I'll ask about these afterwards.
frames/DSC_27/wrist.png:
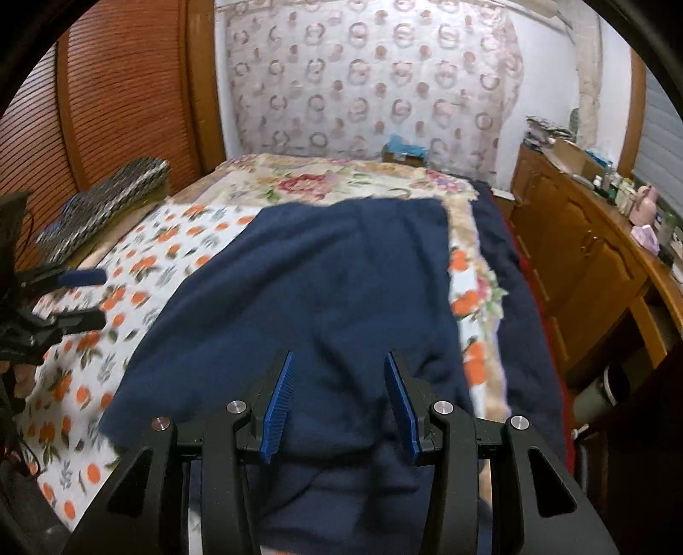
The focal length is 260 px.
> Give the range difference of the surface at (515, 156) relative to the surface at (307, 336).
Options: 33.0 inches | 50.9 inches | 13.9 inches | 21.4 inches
50.9 inches
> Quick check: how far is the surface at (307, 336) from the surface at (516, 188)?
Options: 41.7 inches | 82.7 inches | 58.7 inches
82.7 inches
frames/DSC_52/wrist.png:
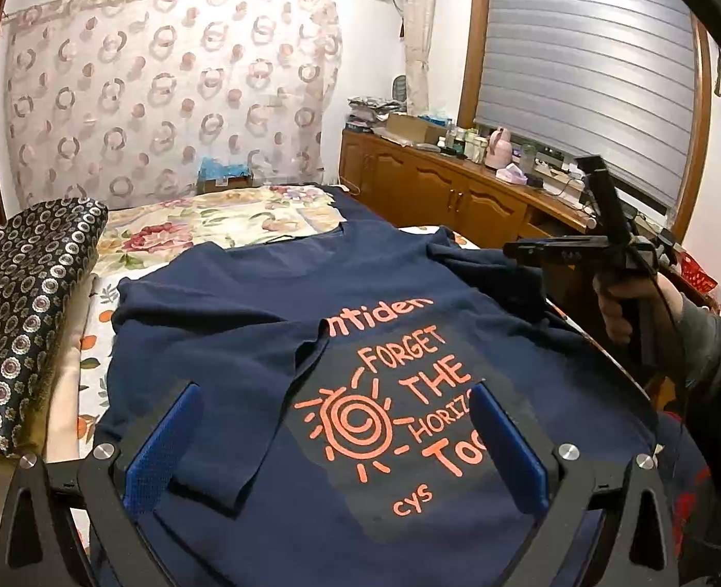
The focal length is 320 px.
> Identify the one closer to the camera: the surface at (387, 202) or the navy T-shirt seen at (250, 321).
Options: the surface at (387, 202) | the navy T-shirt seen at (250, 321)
the navy T-shirt seen at (250, 321)
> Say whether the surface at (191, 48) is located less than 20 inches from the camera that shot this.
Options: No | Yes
No
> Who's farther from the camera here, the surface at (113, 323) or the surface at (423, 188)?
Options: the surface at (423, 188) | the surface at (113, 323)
the surface at (423, 188)
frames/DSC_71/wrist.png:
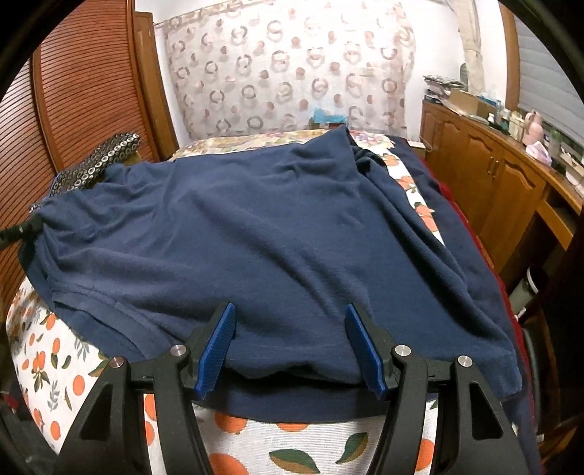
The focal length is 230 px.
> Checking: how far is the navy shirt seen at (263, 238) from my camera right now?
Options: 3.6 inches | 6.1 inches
6.1 inches
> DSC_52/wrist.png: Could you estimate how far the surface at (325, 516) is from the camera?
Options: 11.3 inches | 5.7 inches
5.7 inches
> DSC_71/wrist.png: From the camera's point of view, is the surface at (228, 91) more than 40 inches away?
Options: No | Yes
Yes
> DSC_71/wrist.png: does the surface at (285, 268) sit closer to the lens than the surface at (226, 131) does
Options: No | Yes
Yes
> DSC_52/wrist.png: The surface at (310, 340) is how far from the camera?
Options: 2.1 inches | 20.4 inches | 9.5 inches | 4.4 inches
9.5 inches
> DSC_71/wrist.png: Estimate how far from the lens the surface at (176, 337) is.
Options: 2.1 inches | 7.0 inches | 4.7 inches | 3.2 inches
4.7 inches
